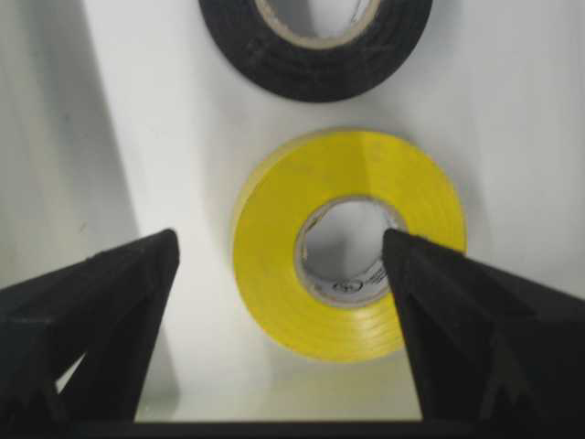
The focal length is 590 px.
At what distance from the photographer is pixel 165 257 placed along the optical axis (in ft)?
0.501

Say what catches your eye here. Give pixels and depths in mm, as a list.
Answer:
- yellow tape (347, 284): 199 mm

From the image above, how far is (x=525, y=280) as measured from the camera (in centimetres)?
11.0

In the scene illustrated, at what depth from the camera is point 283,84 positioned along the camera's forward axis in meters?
0.168

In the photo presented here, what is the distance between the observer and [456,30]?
0.192 metres

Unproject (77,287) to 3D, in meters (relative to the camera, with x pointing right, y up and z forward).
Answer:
(-0.038, -0.011, 0.108)

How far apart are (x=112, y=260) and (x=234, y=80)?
81mm

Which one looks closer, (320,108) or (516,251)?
(320,108)

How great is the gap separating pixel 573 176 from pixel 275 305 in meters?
0.116

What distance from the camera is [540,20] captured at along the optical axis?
19.5 cm

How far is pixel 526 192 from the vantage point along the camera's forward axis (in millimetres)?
208

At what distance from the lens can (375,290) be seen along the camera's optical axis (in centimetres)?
19.2

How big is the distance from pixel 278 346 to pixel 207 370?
0.084ft

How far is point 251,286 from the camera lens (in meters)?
0.180

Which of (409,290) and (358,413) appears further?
(358,413)

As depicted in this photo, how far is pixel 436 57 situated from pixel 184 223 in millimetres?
98

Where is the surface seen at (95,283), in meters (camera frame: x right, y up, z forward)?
(-0.036, -0.010, 0.111)
